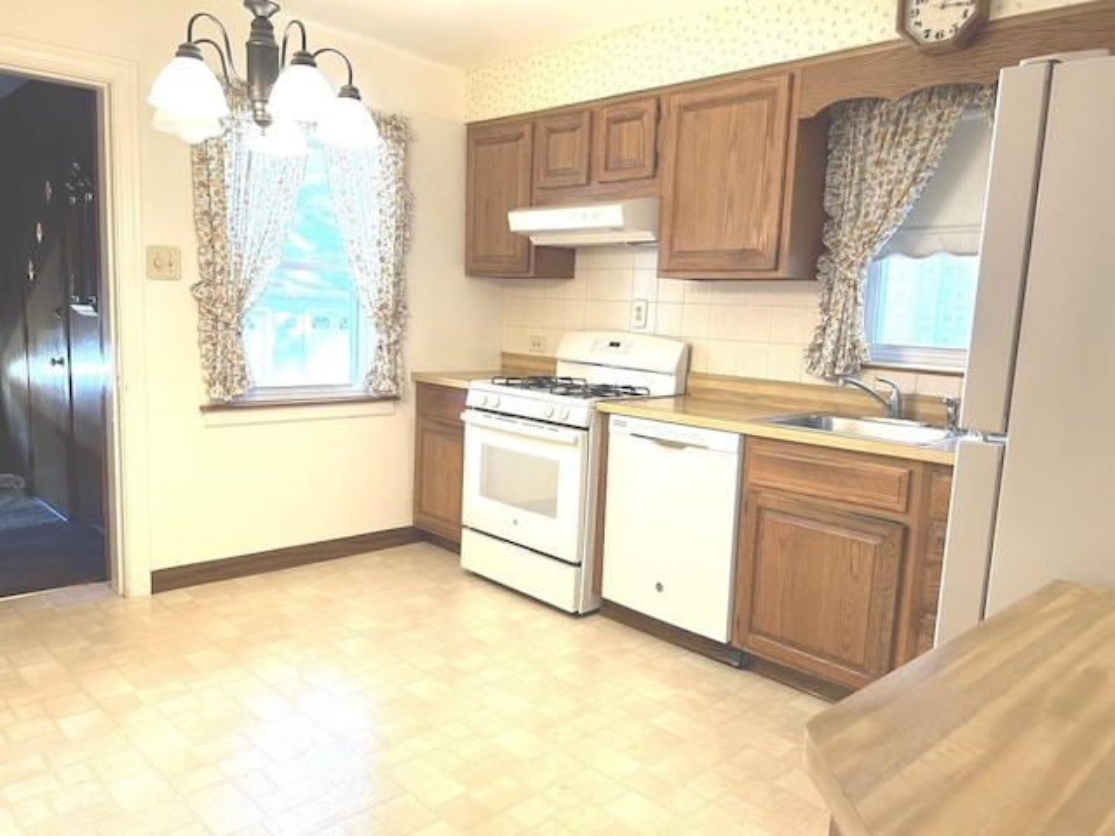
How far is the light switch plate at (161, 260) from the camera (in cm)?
324.0
